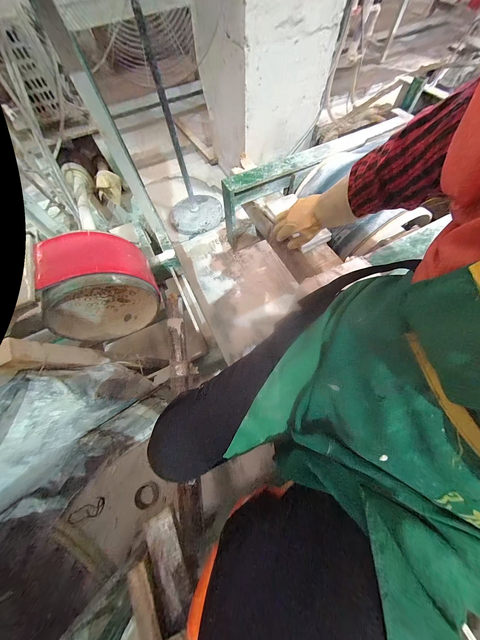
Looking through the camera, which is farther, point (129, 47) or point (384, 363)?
point (129, 47)

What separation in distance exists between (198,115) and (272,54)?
1.404m

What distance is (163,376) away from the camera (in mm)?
767

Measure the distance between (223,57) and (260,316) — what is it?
1375 millimetres

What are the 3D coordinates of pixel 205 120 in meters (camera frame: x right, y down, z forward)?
(-0.347, -1.980, 2.031)

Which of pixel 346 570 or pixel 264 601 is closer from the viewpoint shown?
pixel 264 601

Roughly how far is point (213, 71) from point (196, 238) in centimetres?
90.3

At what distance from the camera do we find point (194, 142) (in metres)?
1.894

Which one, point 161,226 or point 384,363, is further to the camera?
point 161,226

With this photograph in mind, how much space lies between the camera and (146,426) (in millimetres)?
967

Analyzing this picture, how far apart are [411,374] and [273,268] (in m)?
1.202

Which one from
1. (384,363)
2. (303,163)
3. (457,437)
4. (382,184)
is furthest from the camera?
(303,163)

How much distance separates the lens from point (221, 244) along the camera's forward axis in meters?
1.439

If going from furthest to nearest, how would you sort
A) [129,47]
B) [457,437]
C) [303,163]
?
[129,47]
[303,163]
[457,437]

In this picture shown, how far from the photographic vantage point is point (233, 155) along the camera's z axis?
1431mm

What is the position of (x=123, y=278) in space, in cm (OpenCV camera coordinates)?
(-28.1, -10.1, 49.5)

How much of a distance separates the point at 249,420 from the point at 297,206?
50.9 centimetres

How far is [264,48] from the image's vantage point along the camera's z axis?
94.8cm

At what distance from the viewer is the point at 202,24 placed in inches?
40.98

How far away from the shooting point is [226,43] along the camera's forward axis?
1013 millimetres

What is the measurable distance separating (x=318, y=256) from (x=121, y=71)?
2650 millimetres

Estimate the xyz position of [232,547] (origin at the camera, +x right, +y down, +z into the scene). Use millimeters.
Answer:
(-13, 374, 336)

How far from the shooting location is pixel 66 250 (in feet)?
1.564
